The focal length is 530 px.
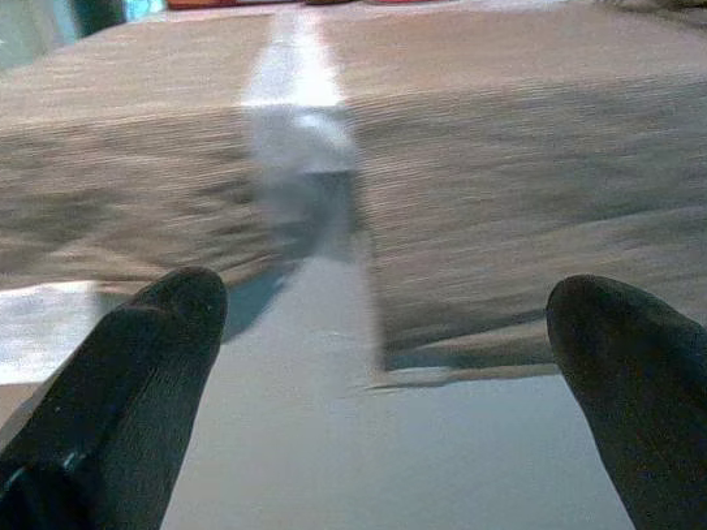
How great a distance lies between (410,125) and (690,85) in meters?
0.118

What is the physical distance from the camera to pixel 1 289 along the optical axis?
0.831 ft

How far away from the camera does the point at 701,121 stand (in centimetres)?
22.6

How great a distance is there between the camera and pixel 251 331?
0.986 ft

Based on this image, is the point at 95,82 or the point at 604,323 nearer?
the point at 604,323

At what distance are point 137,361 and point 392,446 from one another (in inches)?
12.66

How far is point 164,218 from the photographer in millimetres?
238

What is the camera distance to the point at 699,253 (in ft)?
0.866

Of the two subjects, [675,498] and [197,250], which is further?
[197,250]

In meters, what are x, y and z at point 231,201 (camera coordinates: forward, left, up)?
(0.238, 0.056, 0.029)

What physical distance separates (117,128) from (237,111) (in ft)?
0.168

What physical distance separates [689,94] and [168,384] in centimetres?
24.0

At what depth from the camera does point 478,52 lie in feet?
0.842

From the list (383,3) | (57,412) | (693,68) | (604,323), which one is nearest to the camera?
(57,412)

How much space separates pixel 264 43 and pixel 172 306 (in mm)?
285

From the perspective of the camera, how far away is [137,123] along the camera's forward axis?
0.715ft

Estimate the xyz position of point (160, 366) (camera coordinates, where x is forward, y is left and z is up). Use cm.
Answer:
(7.0, 2.6, -1.4)

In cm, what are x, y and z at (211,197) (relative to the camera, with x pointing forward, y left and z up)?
(23.6, 6.4, 3.0)

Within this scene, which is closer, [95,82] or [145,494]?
[145,494]

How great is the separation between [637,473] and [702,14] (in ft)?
1.071

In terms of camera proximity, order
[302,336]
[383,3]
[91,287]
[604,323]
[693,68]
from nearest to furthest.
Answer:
[604,323], [693,68], [91,287], [302,336], [383,3]

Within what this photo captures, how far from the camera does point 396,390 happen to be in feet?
1.083

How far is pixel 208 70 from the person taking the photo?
0.268m
